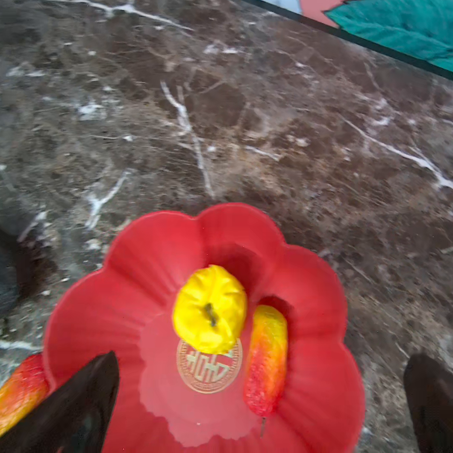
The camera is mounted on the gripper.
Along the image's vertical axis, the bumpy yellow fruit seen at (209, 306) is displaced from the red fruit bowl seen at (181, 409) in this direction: up.
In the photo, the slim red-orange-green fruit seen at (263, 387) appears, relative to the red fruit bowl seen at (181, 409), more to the right.
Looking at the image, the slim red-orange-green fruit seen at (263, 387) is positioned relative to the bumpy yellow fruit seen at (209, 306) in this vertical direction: down.
